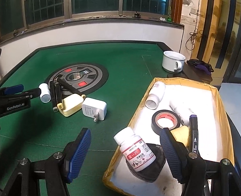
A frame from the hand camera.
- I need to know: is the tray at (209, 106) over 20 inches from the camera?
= Nope
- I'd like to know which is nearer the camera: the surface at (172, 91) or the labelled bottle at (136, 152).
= labelled bottle at (136, 152)
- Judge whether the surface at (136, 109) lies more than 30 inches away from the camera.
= Nope
